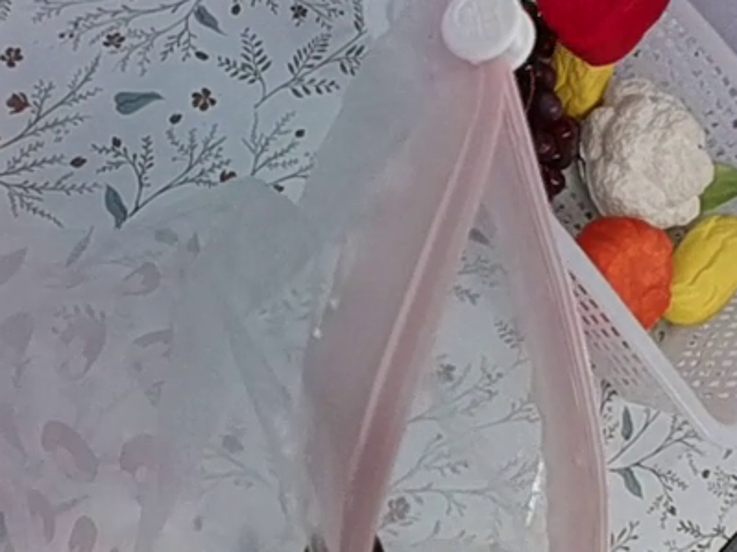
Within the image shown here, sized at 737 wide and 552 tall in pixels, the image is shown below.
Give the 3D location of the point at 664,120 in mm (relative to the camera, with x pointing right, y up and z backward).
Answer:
(210, 107, -404)

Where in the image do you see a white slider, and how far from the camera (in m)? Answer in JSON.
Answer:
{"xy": [490, 24], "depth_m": 0.109}

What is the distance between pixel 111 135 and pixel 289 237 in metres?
0.133

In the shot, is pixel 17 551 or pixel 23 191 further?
pixel 23 191

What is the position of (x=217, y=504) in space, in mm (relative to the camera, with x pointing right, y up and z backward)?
(-83, -129, -330)

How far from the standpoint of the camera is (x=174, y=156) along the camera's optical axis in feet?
1.247

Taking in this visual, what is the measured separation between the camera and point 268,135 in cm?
40.2

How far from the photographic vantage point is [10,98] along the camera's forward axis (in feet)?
1.177

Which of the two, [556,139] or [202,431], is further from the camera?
[556,139]

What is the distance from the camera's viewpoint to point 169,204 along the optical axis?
1.212 ft

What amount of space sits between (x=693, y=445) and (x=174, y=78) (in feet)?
1.509

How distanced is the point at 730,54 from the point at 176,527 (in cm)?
50.3

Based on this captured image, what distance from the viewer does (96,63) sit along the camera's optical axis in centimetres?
38.3

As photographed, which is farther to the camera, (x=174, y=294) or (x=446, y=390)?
(x=446, y=390)

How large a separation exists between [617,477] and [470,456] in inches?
4.26

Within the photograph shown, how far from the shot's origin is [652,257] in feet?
1.221

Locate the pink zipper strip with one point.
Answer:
(407, 338)

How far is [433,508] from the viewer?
381 millimetres

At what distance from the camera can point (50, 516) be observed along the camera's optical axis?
0.987 feet
